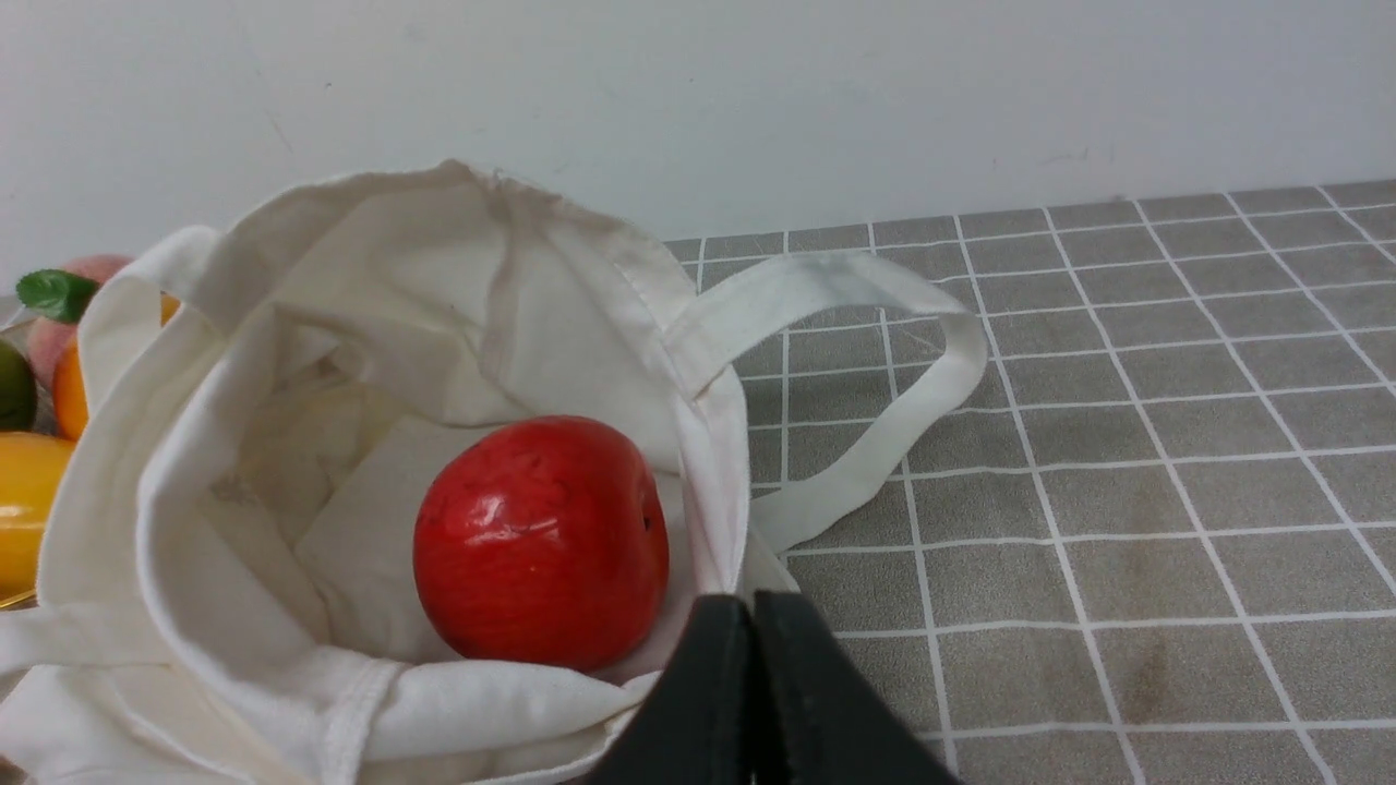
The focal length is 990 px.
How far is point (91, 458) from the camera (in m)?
0.27
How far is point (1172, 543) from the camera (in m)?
0.36
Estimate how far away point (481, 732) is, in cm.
26.6
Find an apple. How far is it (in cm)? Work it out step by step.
Position in the image: (540, 538)
Edges: (415, 523), (667, 555)
Span in pixels = sqrt((667 - 415)**2 + (555 - 523)**2) = 254 px
True span ~ 7.9 cm
Depth = focal length * true span / span in pixels = 990 * 7.9 / 254 = 30.8 cm
